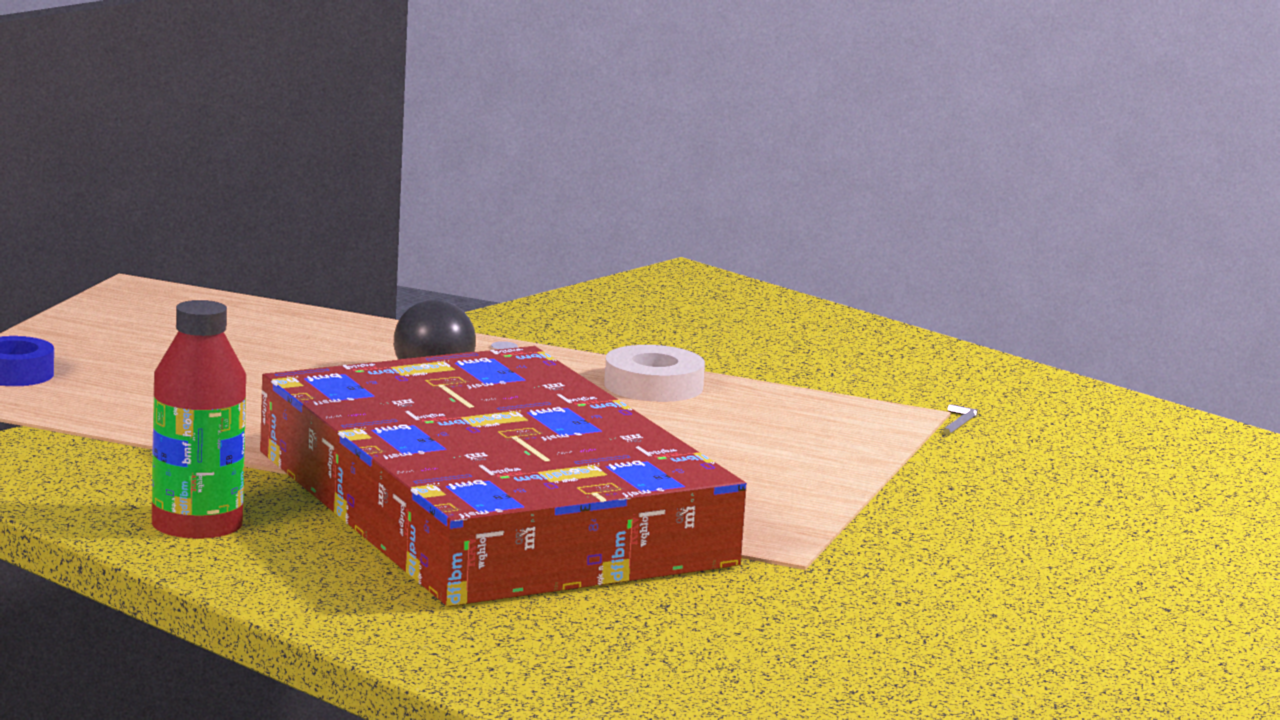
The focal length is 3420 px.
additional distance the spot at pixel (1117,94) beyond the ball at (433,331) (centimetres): 216
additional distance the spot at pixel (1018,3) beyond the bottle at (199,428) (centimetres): 247
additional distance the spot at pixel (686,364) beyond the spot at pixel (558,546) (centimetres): 38
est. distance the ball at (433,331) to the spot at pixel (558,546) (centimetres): 37
